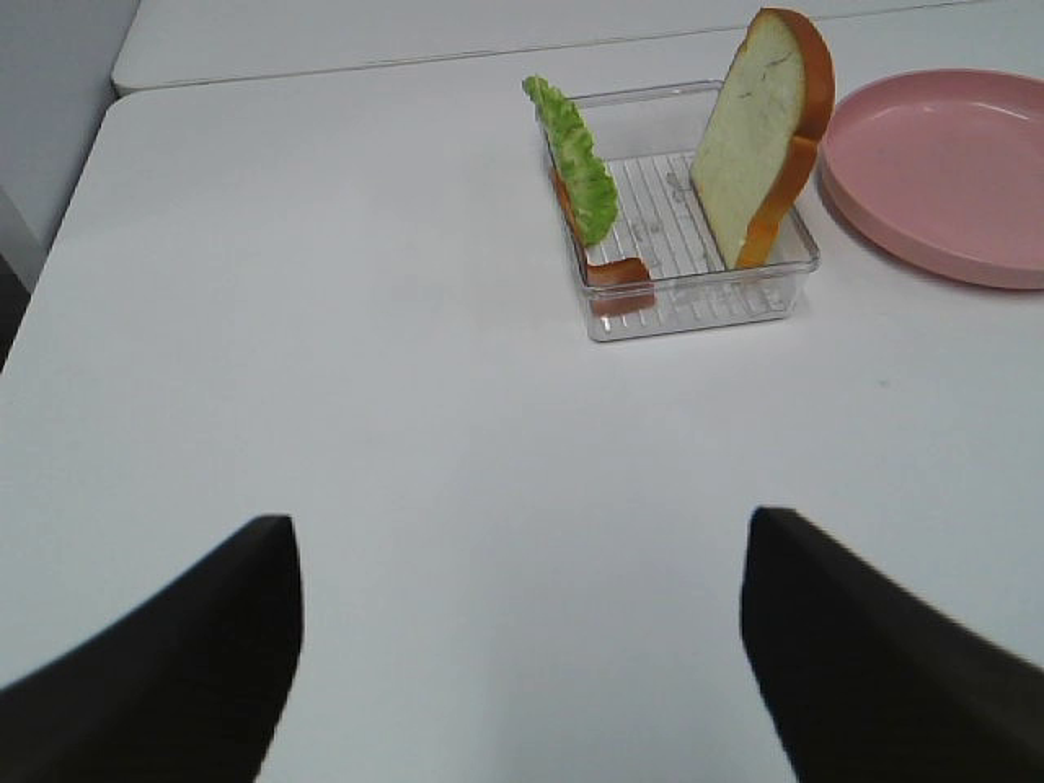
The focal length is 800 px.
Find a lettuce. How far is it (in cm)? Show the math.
Location: (576, 155)
Edges: (552, 86), (604, 237)
Span in pixels = sqrt((604 - 552)**2 + (237 - 86)**2) = 160 px
True span ~ 10.1 cm
Depth = focal length * true span / span in pixels = 800 * 10.1 / 160 = 50.5 cm
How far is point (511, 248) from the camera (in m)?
0.532
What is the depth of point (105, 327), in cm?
50.0
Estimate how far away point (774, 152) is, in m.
0.446
